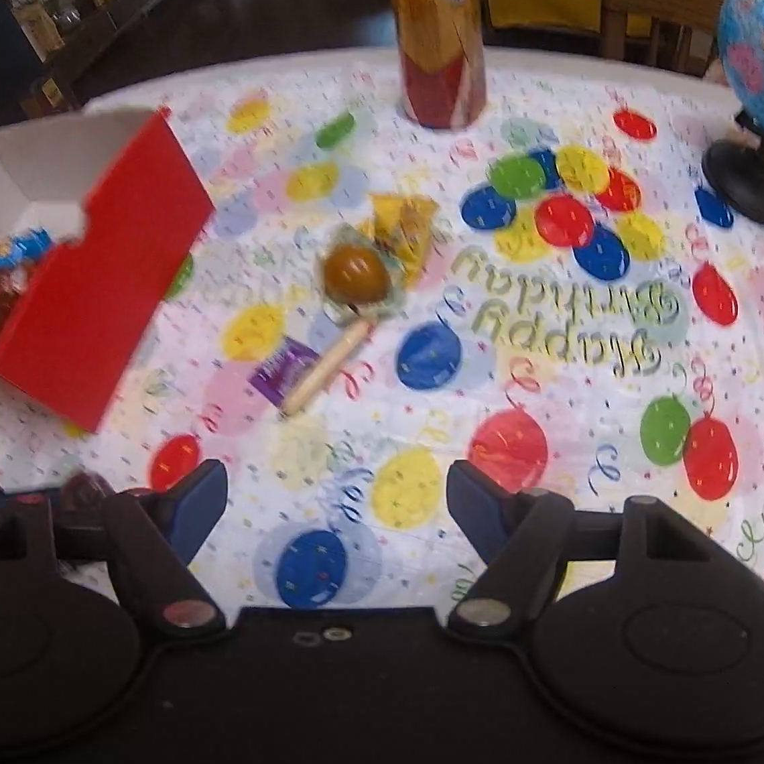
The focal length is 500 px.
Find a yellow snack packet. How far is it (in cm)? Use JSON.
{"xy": [403, 216], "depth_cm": 31.1}
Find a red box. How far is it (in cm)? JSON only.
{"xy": [116, 173], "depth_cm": 28.7}
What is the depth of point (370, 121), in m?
0.413
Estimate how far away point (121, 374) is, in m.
0.335
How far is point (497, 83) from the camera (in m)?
0.412
